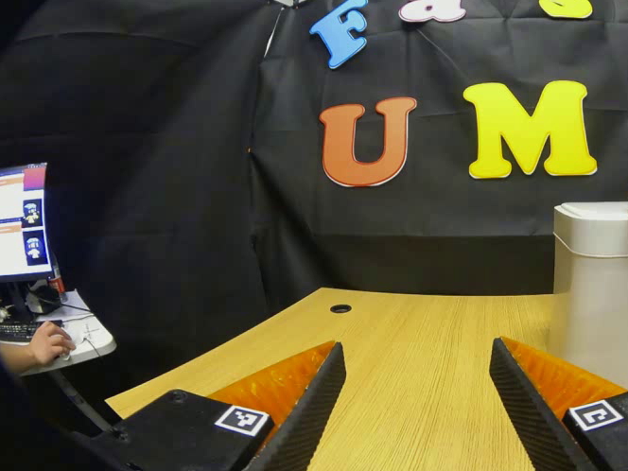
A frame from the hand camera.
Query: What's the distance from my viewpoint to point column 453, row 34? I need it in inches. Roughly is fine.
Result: Around 24 in.
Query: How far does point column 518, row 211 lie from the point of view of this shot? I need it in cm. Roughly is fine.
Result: Close to 56 cm.
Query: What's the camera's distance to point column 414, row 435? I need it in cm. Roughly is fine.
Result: Approximately 25 cm.
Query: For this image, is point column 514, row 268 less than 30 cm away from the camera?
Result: Nope
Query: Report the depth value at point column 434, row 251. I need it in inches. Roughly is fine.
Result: It's roughly 27 in from the lens.
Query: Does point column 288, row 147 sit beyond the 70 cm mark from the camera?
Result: Yep
